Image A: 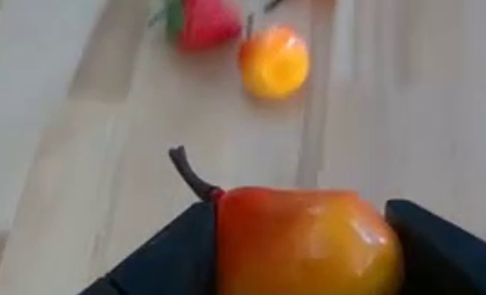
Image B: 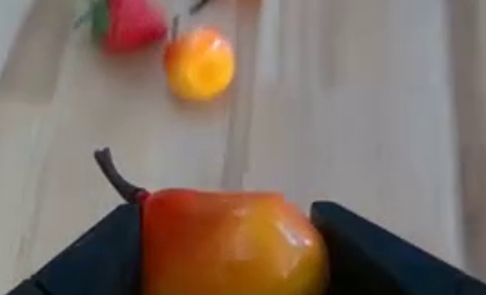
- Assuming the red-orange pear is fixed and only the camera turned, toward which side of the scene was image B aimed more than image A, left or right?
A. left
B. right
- B.
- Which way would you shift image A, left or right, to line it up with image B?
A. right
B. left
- B.
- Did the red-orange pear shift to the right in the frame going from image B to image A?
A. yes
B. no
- A.
